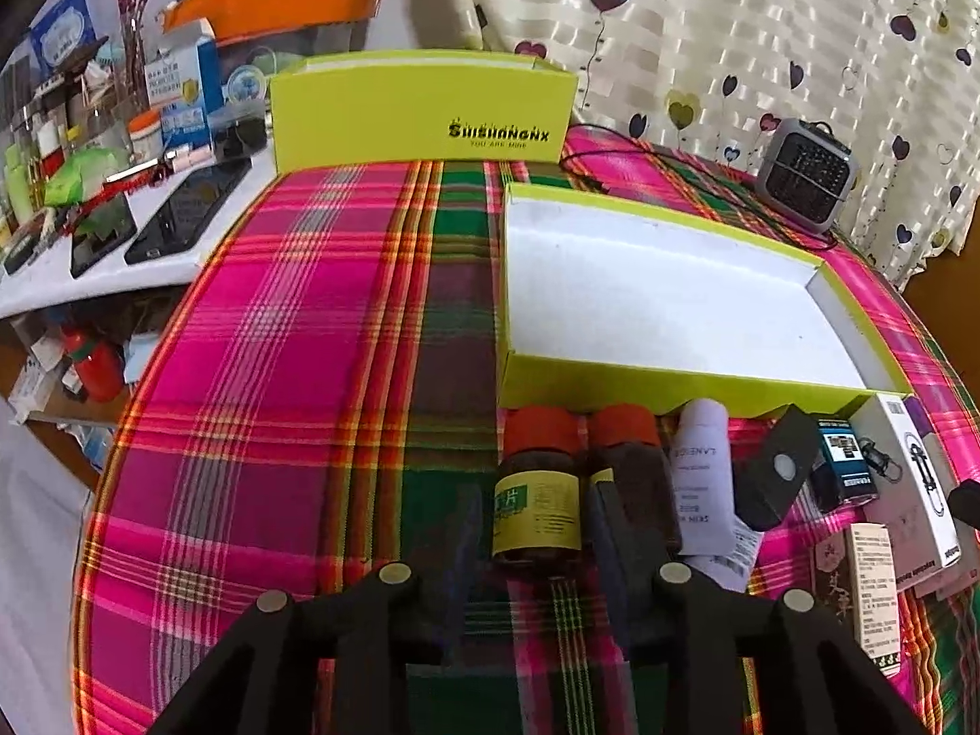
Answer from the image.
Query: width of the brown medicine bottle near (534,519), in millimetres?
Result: 25 millimeters
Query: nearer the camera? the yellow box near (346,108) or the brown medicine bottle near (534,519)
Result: The brown medicine bottle
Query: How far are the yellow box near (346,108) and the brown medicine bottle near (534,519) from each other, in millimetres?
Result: 351 millimeters
